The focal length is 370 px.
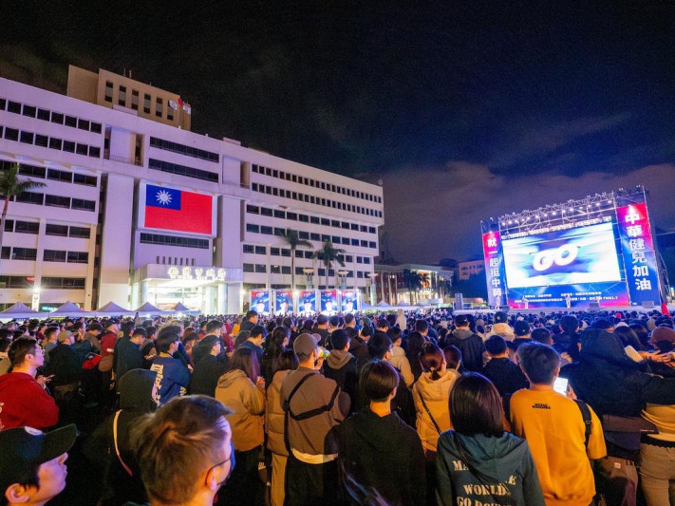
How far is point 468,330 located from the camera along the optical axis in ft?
22.6

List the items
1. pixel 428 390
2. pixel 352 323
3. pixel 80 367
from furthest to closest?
pixel 352 323 → pixel 80 367 → pixel 428 390

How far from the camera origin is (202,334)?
8918 millimetres

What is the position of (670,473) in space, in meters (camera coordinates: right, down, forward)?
(2.77, 1.83, 3.00)

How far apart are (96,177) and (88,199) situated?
2518 millimetres

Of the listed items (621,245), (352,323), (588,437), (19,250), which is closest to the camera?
(588,437)

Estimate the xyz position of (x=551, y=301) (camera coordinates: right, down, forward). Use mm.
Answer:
(15005, 3402, 25483)

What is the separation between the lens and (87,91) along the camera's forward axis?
41.0 meters

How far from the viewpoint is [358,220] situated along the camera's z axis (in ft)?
192

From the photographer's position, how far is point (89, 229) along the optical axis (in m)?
36.4

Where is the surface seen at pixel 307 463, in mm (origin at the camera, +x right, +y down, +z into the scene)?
(-274, 1914, 3345)

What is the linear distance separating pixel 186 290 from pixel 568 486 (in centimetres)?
4276

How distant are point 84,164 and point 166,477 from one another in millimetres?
42102

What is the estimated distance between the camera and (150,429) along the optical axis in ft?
4.56

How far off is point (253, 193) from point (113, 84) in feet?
62.3

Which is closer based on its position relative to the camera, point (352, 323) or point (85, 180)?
point (352, 323)

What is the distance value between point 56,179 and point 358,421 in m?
42.5

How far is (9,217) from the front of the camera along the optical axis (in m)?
32.9

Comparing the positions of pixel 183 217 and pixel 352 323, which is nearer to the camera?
pixel 352 323

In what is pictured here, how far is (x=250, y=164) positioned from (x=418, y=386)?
47.8m

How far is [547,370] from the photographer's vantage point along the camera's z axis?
2.42 metres

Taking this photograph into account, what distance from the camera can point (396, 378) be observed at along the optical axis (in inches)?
102
